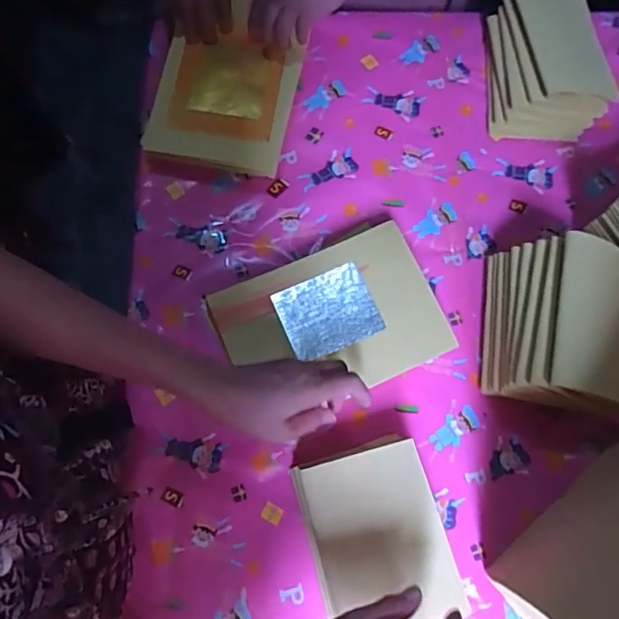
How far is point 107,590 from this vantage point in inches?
17.01

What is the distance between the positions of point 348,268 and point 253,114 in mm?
224

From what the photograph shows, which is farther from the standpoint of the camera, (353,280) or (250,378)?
(353,280)

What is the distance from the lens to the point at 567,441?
23.38 inches

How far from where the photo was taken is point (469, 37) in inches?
27.62

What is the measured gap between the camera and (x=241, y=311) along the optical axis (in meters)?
0.580

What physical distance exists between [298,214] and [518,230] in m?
0.271

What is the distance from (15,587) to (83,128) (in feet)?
4.876

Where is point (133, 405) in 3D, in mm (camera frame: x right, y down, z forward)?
(-192, 105, 582)

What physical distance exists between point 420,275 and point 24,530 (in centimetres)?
44.2

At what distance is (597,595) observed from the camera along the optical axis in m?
0.422

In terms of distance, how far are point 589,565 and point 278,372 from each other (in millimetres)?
300

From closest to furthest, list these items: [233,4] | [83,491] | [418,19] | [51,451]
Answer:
[51,451] < [83,491] < [233,4] < [418,19]

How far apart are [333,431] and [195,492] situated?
16.1 cm

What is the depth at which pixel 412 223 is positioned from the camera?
651mm

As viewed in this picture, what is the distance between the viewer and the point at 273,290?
58.8 cm

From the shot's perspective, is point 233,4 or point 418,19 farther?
point 418,19

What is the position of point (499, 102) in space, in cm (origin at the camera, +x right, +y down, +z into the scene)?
(23.8, -26.0, 66.3)

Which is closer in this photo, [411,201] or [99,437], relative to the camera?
[99,437]

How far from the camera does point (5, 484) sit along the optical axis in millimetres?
270

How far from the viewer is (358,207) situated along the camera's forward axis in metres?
0.652

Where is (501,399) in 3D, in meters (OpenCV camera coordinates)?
(0.216, 0.102, 0.609)

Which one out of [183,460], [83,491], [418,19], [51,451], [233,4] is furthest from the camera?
[418,19]
